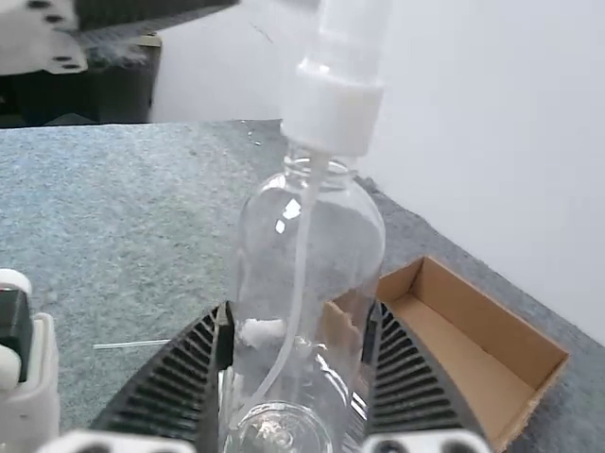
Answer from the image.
Seen from the camera, the surface at (465, 112) lies at a depth of 0.584 metres.
The range from the camera to the bottle at pixel (307, 256) is 0.104 metres.
The distance from the camera to the surface at (182, 366) is 0.098 metres.
Seen from the camera, the surface at (462, 37) lies at a depth of 0.566 metres.
The distance from the camera to the surface at (430, 377) comes out to 0.095 metres.
The z-distance from the camera to the surface at (410, 181) is 0.678 metres.
